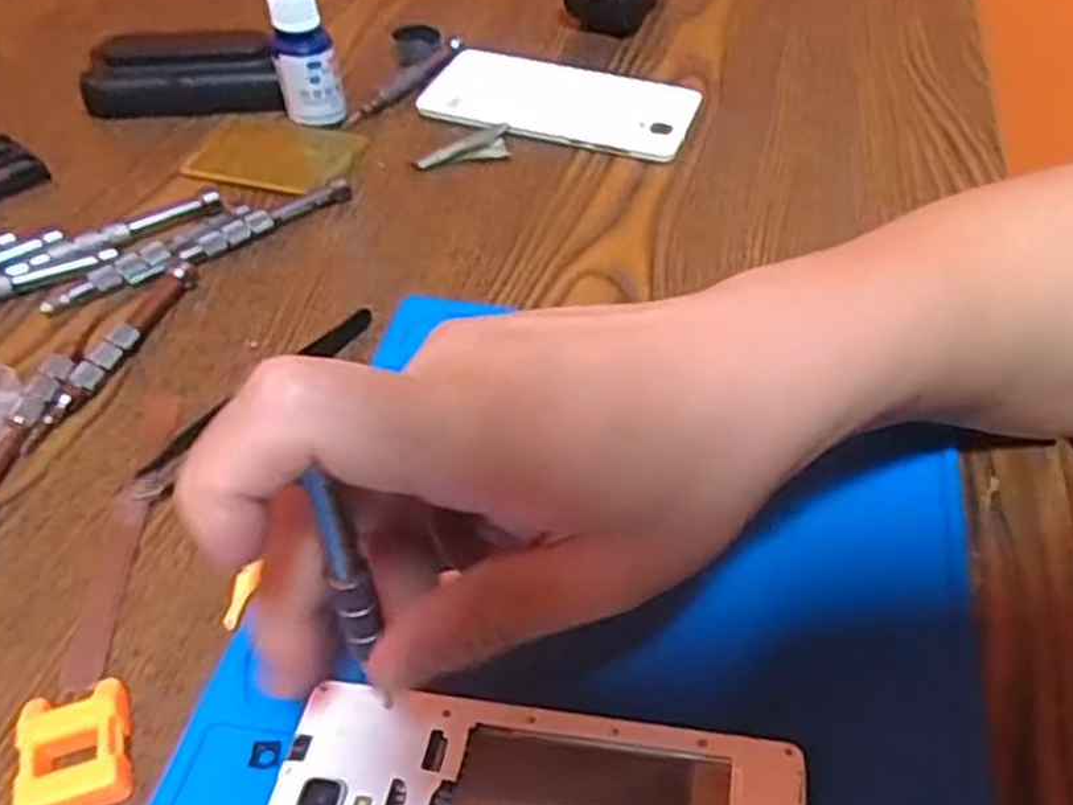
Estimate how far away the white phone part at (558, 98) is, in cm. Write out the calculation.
Opposite edges: (431, 79), (689, 129)
Physical size ≈ 14.5 cm
Size in pixels = √((689 − 431)² + (129 − 79)²) = 263 px
Focal length ≈ 880 px
Depth = focal length × physical size / size in pixels = 880 × 14.5 / 263 = 48.5 cm
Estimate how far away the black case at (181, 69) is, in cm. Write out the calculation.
Opposite edges: (80, 77), (276, 70)
Physical size ≈ 10.3 cm
Size in pixels = √((276 − 80)² + (77 − 70)²) = 196 px
Depth = focal length × physical size / size in pixels = 880 × 10.3 / 196 = 46.2 cm
